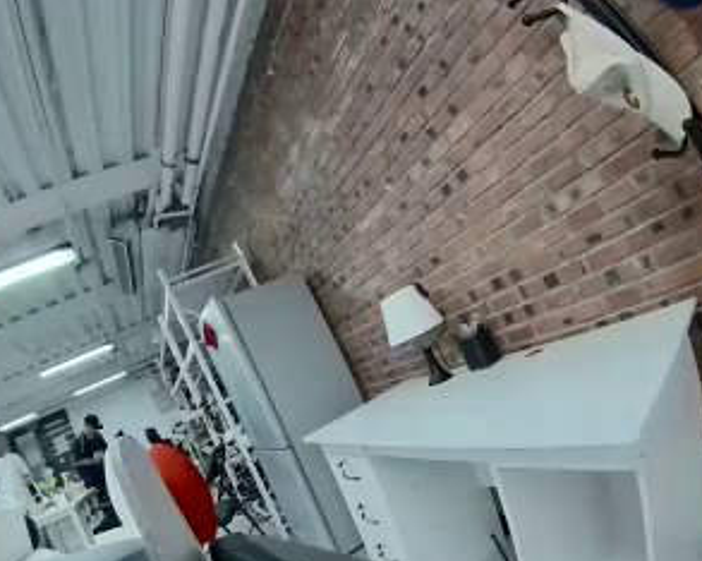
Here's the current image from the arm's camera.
- What depth does the camera see pixel (336, 317) at, in meters?
- Around 2.06 m.
- From the camera's viewpoint, is pixel (224, 147) closer in than pixel (291, 341)?
- Nope.
- Does the camera see pixel (142, 101) from a shorter distance than pixel (132, 154)?
- Yep.
- Estimate the distance between the camera and pixel (310, 233). In meters, please.
- Around 2.01 m.
- What is the depth value of pixel (70, 214), in meters?
- Around 2.06 m.
- Next, the distance between pixel (336, 317) and pixel (310, 233). In meters, please.
- Around 0.48 m.
